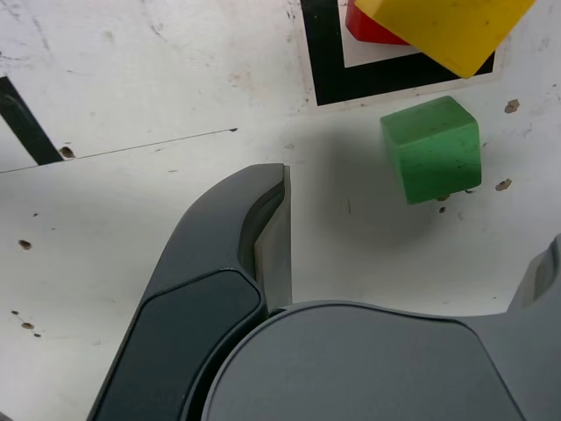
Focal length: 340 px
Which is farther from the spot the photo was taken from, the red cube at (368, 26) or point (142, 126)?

point (142, 126)

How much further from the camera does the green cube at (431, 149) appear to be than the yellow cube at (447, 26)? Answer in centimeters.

6.9 cm

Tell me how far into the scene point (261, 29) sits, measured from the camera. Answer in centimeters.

17.7 cm

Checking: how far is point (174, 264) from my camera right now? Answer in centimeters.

7.8 cm

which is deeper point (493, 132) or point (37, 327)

point (37, 327)

